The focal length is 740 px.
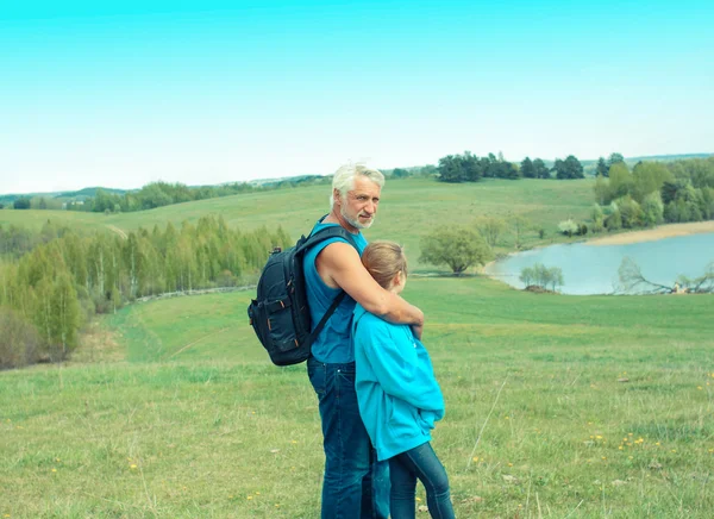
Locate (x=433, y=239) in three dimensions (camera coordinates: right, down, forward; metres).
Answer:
(8.11, -2.07, 77.69)

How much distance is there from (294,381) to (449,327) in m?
28.8

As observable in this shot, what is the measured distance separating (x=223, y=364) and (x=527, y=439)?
8.25m

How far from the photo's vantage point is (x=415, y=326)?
13.0 ft

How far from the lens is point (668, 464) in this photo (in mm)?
5676

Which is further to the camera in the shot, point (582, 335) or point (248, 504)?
point (582, 335)

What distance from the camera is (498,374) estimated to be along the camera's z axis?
1066 centimetres

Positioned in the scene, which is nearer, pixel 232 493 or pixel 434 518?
pixel 434 518

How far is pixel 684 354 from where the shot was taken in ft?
47.5

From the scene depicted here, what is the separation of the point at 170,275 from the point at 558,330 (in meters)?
47.4

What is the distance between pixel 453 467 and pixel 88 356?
4409 centimetres

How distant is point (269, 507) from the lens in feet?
17.4

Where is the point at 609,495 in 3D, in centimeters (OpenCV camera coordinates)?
(173, 162, 504)

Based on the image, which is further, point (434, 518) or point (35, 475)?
point (35, 475)

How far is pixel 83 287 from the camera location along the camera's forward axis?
219 feet

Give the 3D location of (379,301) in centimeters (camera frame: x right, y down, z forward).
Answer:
(11, 21, 370)

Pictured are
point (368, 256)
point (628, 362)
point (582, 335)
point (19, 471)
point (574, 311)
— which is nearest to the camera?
point (368, 256)

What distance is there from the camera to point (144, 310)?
203 ft

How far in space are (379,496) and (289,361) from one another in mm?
957

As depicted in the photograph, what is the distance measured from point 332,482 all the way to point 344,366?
668 millimetres

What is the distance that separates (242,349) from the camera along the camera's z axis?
39.8 m

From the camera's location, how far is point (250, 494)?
18.3 feet

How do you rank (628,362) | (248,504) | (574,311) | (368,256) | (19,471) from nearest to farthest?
(368,256), (248,504), (19,471), (628,362), (574,311)
